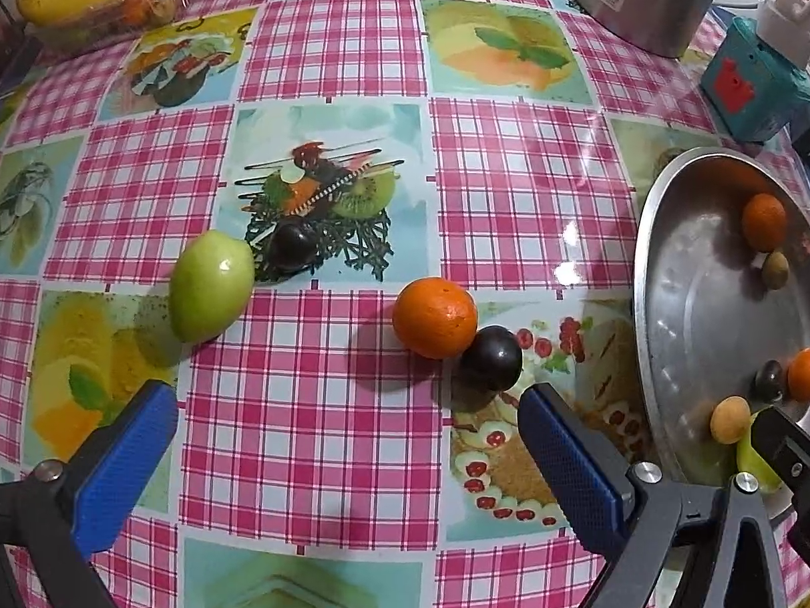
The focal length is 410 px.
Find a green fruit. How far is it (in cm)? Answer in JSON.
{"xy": [212, 278], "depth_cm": 17.2}
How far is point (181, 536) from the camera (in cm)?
15.9
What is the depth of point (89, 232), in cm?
22.9
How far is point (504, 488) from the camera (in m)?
0.157
